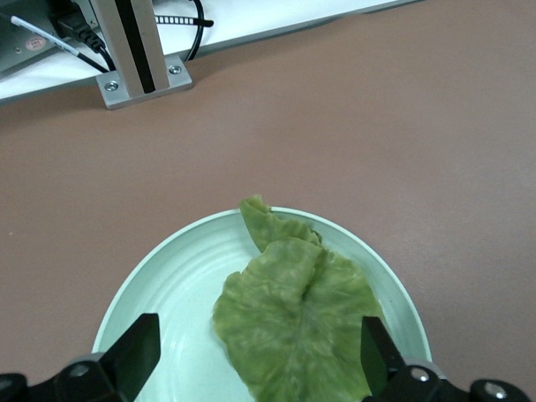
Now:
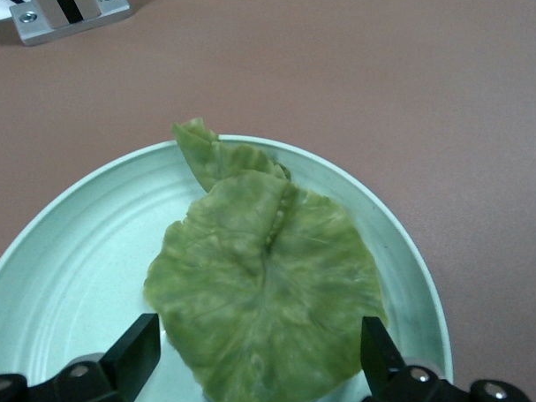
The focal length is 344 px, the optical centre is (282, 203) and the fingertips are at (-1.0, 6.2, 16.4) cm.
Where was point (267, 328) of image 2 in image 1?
[302, 358]
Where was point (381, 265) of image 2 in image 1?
[386, 314]
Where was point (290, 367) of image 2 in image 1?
[319, 388]
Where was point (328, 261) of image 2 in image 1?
[348, 309]
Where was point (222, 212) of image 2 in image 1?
[273, 268]
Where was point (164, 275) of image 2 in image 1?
[227, 313]
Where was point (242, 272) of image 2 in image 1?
[284, 314]
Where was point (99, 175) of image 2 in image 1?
[181, 234]
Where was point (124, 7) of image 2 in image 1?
[187, 81]
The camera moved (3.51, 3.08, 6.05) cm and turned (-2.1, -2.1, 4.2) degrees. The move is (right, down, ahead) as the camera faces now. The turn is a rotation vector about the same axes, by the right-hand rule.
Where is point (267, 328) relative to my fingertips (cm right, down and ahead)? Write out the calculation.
In image 1: (302, 358)
Lens distortion: small
With the camera's turn undone = (302, 358) rotated by (2.1, 2.1, -4.2) degrees = (325, 341)
Disparity in x = 325 - 267 = 58 px
Pixels from centre = 325 - 282 = 43 px
Depth = (focal length * move right - pixels from centre * move ahead) / disparity = (344 * 3.51 - 43 * 6.05) / 58 = (1207.44 - 260.15) / 58 = 947.29 / 58 = 16.3 cm
Right of the camera = (x - centre x) * depth / focal length = (267 - 282) * 16.3 / 344 = -0.7 cm
Down from the camera = (y - centre y) * depth / focal length = (328 - 203) * 16.3 / 344 = 5.9 cm
From the fingertips = (right, down, depth) - fingertips = (-0.7, 5.9, 16.3) - (-1.0, 6.2, 16.4) = (0.3, -0.3, -0.1) cm
If I closed now, would that point be between the fingertips? yes
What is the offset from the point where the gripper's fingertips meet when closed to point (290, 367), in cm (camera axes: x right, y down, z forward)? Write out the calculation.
In image 1: (319, 388)
Lens distortion: small
With the camera's turn undone = (319, 388) rotated by (2.1, 2.1, -4.2) degrees = (344, 369)
Disparity in x = 344 - 290 = 54 px
Pixels from centre = 344 - 282 = 62 px
Depth = (focal length * move right - pixels from centre * move ahead) / disparity = (344 * 3.51 - 62 * 6.05) / 54 = (1207.44 - 375.1) / 54 = 832.34 / 54 = 15.4 cm
Right of the camera = (x - centre x) * depth / focal length = (290 - 282) * 15.4 / 344 = 0.4 cm
Down from the camera = (y - centre y) * depth / focal length = (367 - 203) * 15.4 / 344 = 7.3 cm
From the fingertips = (right, down, depth) - fingertips = (0.4, 7.3, 15.4) - (-1.0, 6.2, 16.4) = (1.4, 1.1, -1.0) cm
If I closed now, would that point be between the fingertips? maybe
